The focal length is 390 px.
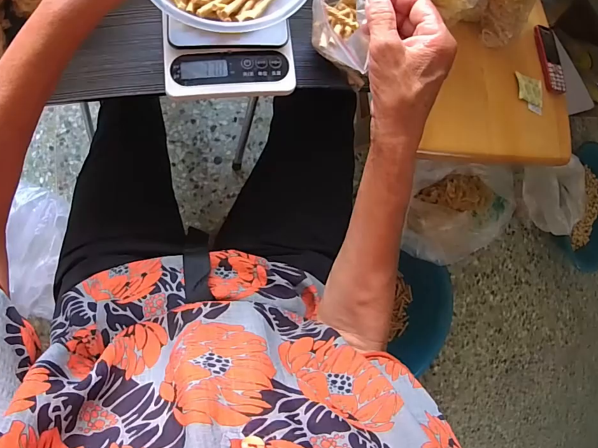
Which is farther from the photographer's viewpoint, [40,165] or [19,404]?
[40,165]

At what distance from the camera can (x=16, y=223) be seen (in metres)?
0.71

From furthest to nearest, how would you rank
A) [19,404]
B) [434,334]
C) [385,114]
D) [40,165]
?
[434,334]
[40,165]
[385,114]
[19,404]

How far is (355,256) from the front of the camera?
1.149 feet

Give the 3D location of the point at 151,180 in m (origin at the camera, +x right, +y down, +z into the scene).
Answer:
(-0.225, -0.066, 0.566)

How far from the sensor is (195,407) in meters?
0.20

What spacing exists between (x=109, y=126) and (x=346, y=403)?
0.51 m

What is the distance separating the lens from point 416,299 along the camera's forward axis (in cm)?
100.7

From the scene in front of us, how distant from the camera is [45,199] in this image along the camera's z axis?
74.0cm

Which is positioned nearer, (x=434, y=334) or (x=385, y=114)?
(x=385, y=114)

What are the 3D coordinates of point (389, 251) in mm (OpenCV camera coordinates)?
(78, 24, 332)

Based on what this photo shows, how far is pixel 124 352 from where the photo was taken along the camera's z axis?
0.895ft

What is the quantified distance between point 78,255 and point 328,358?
0.33 metres

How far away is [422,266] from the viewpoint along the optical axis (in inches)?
38.69

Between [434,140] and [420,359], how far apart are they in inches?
27.15

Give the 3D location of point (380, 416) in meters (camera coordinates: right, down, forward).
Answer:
(0.067, 0.144, 0.266)

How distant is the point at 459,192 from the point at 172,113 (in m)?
0.71

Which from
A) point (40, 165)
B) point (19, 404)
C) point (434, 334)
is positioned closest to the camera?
point (19, 404)

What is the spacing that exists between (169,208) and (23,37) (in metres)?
0.41

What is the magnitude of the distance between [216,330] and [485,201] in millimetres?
805

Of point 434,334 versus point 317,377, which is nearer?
point 317,377

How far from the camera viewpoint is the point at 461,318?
111.9 centimetres

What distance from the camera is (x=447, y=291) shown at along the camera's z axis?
0.95m
